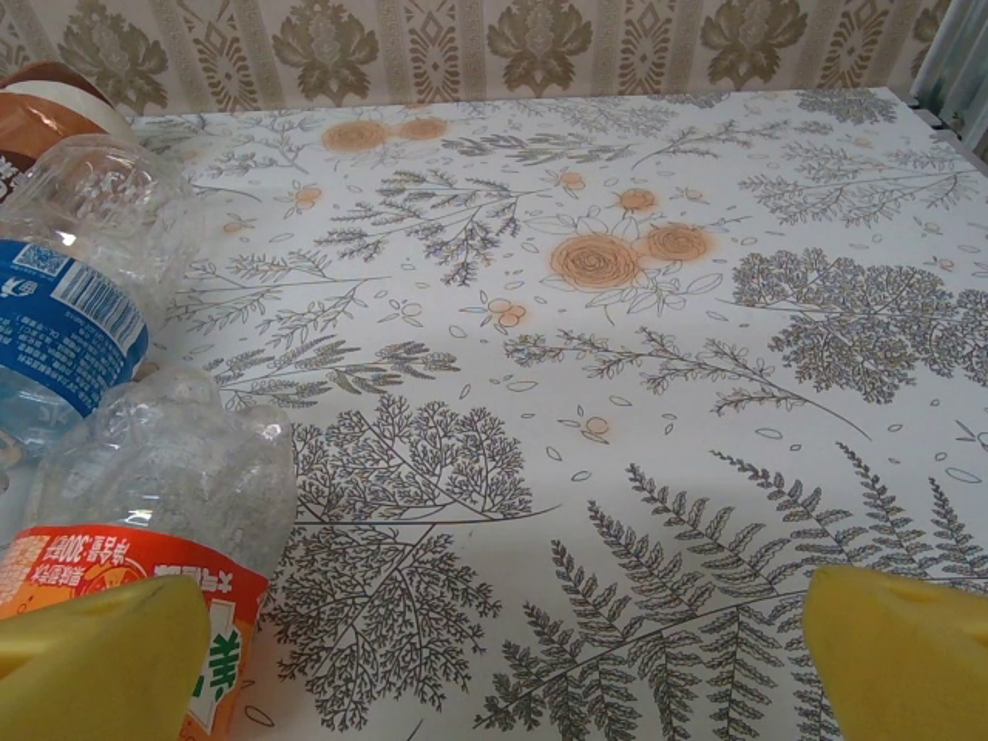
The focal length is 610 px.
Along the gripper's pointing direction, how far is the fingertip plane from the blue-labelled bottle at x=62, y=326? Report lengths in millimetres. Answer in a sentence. Ignoring sideways offset, the blue-labelled bottle at x=62, y=326 is ahead of the fingertips along the gripper's axis by 101 millimetres.
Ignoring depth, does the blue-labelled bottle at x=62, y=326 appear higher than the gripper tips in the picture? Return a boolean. True.
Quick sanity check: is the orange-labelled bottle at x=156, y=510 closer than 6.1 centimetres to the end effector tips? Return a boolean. false
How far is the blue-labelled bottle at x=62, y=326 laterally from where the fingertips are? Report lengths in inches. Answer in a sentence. With respect to the gripper tips, the lateral displacement of the blue-labelled bottle at x=62, y=326 is 5.2 inches left.
